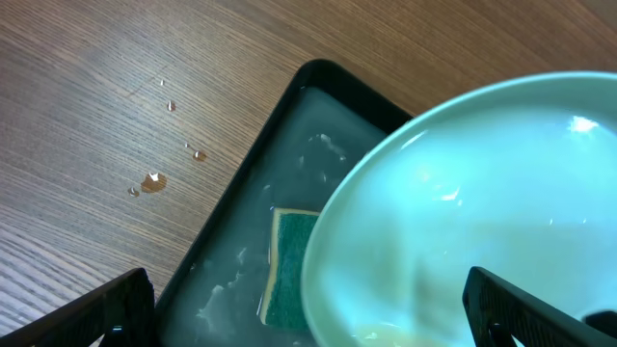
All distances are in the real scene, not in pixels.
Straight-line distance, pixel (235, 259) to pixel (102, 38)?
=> 8.4 inches or so.
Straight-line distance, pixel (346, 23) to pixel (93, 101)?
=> 9.2 inches or so.
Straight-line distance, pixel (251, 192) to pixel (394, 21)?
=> 8.8 inches or so.
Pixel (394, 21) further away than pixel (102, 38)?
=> yes
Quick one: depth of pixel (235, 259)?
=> 10.4 inches from the camera.
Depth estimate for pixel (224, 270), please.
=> Somewhere near 10.3 inches.
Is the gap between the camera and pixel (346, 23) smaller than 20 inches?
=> yes
